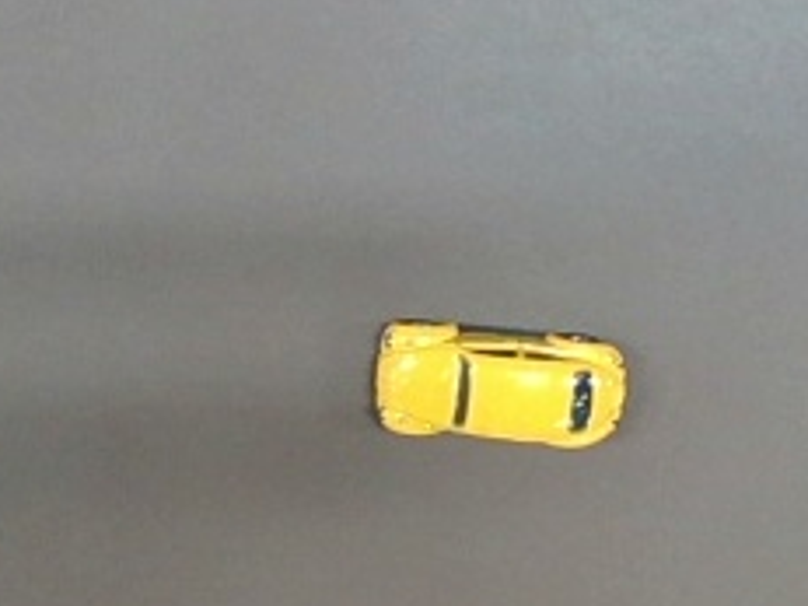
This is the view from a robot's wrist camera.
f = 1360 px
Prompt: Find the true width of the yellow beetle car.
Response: 4.4 centimetres

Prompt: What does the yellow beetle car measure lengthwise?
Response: 10.9 centimetres

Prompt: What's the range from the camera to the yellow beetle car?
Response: 56.9 centimetres

